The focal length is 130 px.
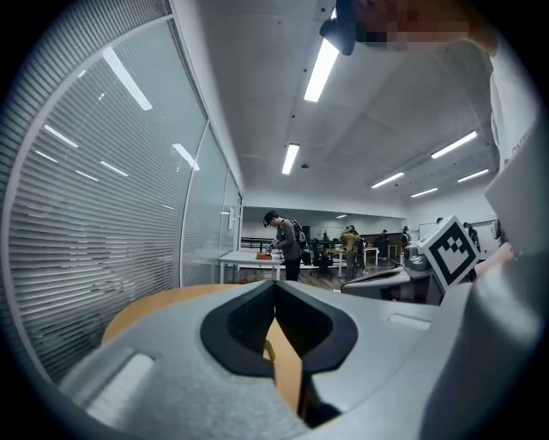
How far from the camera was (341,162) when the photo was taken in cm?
410.5

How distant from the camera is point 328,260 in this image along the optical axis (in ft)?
12.354

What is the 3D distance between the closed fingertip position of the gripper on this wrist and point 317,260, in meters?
4.173

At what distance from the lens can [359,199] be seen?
486.6cm

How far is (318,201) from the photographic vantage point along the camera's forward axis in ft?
15.536

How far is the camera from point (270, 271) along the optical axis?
13.466 ft

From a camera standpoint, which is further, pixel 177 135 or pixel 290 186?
pixel 290 186

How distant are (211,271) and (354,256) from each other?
3388 mm

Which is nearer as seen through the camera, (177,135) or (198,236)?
(177,135)

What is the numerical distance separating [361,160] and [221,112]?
14.627 ft

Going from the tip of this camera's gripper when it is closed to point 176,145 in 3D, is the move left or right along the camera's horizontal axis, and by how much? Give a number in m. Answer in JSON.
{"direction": "left", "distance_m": 0.766}

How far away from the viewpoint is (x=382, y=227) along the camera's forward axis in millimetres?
5285

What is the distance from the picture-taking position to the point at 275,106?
2.219 meters

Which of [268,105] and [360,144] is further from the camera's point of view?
[360,144]

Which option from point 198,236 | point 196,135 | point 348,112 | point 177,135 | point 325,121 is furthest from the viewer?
point 325,121

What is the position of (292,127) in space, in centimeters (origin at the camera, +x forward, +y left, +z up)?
(282.2, -46.2, 223.8)

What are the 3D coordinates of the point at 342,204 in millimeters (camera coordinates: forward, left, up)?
(4788, -2723, 504)

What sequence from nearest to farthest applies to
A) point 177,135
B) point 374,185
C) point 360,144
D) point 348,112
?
point 177,135, point 348,112, point 360,144, point 374,185

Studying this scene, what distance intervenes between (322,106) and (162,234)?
11.058 ft

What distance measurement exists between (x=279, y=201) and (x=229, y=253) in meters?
2.664

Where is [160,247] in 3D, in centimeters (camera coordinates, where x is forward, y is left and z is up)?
(71.9, 79.0, -21.2)

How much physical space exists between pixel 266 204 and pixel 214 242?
2972 mm

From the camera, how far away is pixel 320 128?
2.777 metres

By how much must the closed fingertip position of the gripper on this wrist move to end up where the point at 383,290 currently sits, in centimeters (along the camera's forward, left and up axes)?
(1.9, -13.7, -4.5)

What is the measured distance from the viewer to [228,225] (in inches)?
104.22

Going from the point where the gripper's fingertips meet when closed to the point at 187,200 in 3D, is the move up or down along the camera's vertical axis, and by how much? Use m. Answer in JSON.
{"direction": "up", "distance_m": 0.208}

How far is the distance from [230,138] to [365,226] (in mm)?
6291
